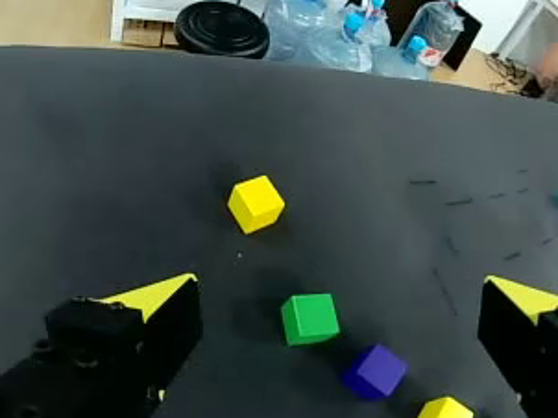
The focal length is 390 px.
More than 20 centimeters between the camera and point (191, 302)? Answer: no
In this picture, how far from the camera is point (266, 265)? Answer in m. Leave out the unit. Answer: 0.306
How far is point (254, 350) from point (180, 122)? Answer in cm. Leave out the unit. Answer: 21.4
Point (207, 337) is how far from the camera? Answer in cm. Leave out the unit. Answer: 26.0
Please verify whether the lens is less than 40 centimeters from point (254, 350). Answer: yes
